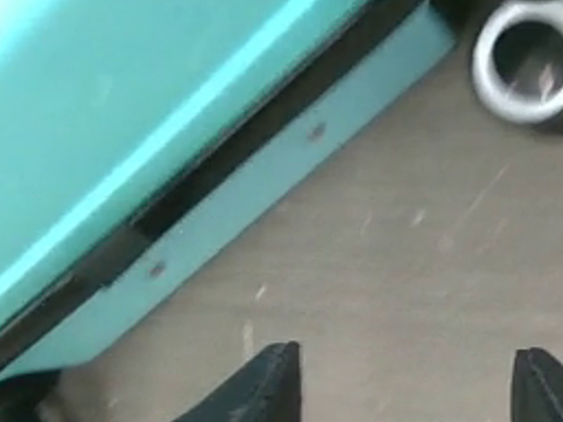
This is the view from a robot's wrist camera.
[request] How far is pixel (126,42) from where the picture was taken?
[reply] Somewhere near 24.7 centimetres.
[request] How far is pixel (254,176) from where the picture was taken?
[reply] Somewhere near 37.6 centimetres.
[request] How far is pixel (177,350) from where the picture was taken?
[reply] Somewhere near 44.0 centimetres.
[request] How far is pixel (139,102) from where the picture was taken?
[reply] Somewhere near 27.1 centimetres.
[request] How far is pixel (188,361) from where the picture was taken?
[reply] Somewhere near 43.6 centimetres.
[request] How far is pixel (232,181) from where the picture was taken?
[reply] Somewhere near 36.9 centimetres.
